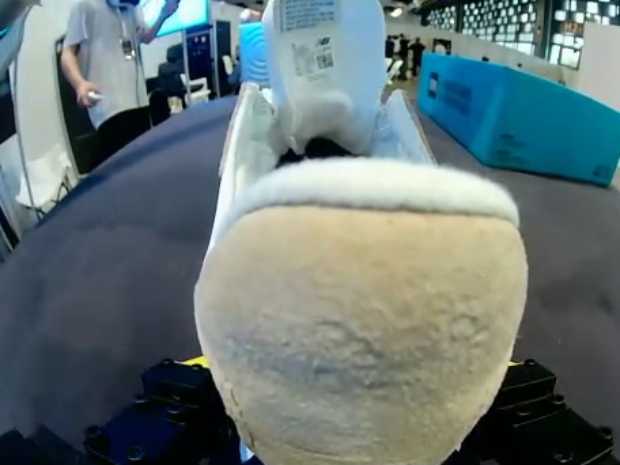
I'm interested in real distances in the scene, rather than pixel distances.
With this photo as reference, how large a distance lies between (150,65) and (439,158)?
4.383 metres

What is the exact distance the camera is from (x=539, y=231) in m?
0.202

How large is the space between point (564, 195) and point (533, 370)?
1.135ft

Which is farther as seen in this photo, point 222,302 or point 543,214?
point 543,214

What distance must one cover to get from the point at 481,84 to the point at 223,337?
1.350ft

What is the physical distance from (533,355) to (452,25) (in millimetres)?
7608

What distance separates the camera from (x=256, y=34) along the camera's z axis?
2531mm

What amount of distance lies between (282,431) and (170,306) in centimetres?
14.1

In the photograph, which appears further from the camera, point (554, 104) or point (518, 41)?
point (518, 41)

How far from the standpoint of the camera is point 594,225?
20.5 cm

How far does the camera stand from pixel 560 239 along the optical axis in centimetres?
19.0

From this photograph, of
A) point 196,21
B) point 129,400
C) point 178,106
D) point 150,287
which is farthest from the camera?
point 178,106

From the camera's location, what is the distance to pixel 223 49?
3.906 meters

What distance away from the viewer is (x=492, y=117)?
286 millimetres

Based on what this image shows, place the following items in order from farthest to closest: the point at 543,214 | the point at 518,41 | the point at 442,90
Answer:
the point at 518,41 > the point at 442,90 > the point at 543,214

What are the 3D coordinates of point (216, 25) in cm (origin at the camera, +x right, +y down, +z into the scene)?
(-165.8, -336.4, 361.2)

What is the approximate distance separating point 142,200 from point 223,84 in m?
4.705

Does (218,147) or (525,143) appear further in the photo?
(218,147)

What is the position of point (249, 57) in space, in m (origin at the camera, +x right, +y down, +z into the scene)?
(-0.746, -1.959, 2.758)

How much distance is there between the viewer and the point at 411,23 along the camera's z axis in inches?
192.53

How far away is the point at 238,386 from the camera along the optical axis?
0.053m

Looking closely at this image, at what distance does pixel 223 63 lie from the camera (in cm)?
398.5

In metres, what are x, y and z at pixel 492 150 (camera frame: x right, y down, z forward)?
(0.230, -0.110, 0.302)
